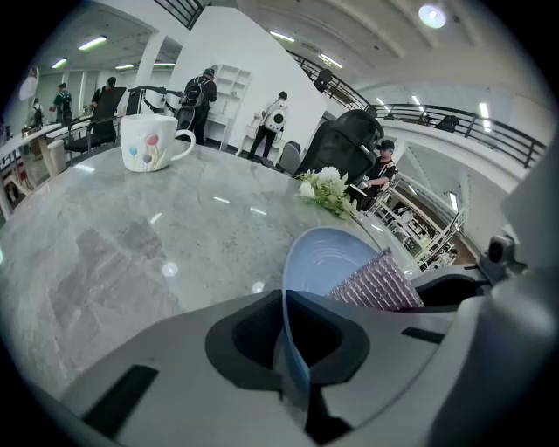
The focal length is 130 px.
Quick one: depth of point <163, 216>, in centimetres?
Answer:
12.6 centimetres
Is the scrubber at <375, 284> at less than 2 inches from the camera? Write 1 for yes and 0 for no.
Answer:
0
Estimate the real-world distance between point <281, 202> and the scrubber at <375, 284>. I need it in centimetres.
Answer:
22.6 centimetres
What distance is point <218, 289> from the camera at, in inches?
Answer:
4.1 inches
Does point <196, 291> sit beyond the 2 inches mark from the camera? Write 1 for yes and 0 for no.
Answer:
1
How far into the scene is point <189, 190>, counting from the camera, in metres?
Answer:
0.177 metres
